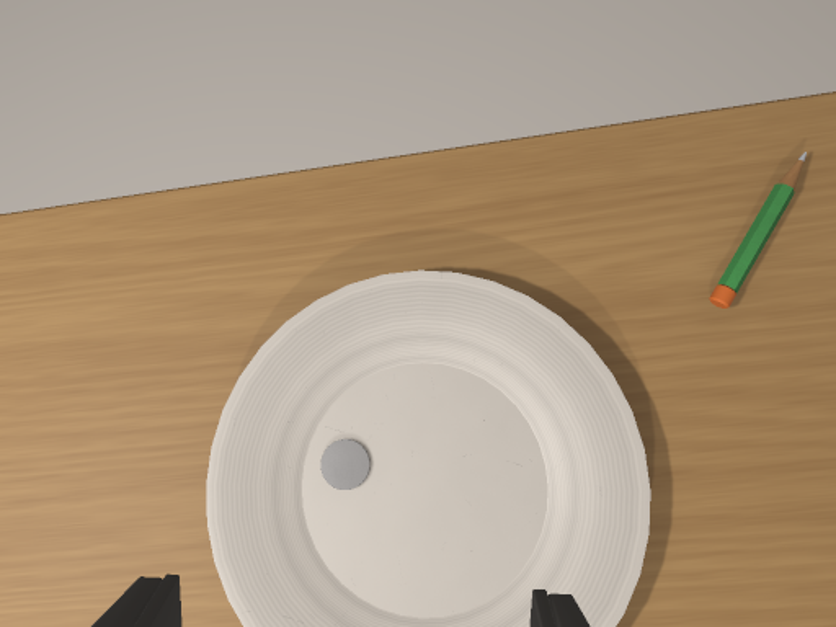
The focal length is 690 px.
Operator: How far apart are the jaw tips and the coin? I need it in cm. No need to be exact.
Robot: Something like 24 cm.
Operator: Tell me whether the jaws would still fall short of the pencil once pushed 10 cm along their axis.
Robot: yes
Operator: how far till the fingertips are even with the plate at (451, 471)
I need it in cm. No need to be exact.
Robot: Roughly 22 cm.
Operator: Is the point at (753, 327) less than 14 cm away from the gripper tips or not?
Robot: no
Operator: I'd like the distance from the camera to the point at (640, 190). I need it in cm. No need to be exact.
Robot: About 37 cm.
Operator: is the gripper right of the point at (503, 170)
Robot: no
